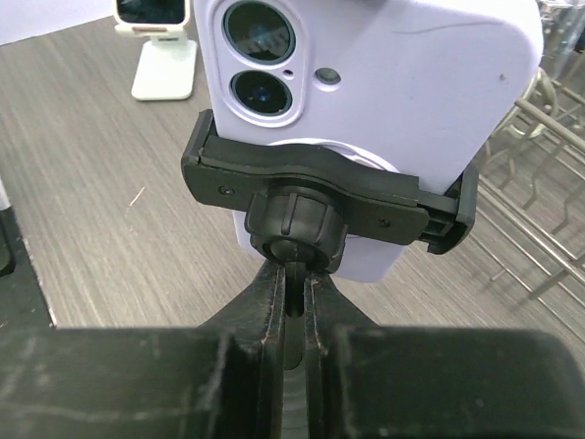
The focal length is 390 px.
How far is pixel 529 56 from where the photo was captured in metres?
0.07

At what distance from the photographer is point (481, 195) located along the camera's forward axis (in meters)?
0.37

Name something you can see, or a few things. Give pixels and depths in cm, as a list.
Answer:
- cradle clamp (321, 197): 11.0 cm

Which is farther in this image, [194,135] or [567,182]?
[567,182]

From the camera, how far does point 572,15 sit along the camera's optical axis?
0.34m

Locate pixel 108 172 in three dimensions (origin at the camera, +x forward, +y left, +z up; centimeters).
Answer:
(38.0, 18.0, 4.6)

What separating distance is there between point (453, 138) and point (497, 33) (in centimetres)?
2.8

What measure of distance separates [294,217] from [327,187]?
12 mm

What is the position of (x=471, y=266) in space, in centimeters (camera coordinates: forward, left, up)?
(33.0, -15.6, -4.1)

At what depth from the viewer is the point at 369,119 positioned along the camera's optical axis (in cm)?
9.8

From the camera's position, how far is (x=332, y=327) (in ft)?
0.26

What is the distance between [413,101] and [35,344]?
85mm

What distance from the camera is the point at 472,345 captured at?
0.03m

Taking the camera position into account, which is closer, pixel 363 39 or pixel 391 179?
pixel 363 39

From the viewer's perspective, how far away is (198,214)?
355mm

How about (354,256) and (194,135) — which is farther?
(354,256)

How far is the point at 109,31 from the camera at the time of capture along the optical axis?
1.683 feet

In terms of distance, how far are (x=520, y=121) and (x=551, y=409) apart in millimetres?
377
